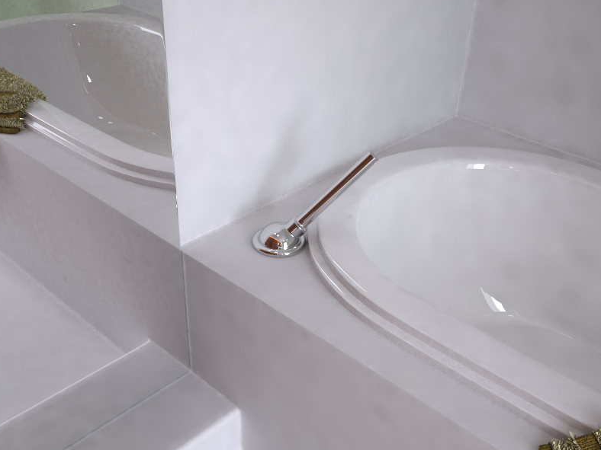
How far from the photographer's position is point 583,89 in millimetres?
1743

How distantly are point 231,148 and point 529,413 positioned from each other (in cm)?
75

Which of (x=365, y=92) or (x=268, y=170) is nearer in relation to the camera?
(x=268, y=170)

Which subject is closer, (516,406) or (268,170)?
(516,406)

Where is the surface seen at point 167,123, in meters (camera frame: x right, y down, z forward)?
(-0.23, -0.18, 1.20)

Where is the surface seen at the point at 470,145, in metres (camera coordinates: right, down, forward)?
(0.46, -0.22, 1.85)

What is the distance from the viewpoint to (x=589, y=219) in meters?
1.64

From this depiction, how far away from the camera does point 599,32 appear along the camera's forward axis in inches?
65.7

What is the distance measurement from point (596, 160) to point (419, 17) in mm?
603

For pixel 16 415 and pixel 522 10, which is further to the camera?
pixel 522 10

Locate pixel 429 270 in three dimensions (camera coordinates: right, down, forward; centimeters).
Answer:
(33, 12, 175)

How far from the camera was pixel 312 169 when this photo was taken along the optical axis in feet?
5.27

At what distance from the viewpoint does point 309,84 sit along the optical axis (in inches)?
58.3

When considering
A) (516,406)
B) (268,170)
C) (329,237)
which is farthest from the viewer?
(268,170)

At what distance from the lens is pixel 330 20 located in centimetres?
145

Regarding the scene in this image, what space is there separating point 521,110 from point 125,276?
47.2 inches

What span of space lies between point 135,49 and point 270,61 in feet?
1.11

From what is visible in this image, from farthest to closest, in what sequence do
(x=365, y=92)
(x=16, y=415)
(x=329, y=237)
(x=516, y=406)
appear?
1. (x=365, y=92)
2. (x=329, y=237)
3. (x=16, y=415)
4. (x=516, y=406)

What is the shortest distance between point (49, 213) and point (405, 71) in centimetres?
100

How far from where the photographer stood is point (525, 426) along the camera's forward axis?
0.99 meters

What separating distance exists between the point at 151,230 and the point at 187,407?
41 centimetres

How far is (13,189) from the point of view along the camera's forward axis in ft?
3.38

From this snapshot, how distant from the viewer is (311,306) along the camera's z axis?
122 centimetres
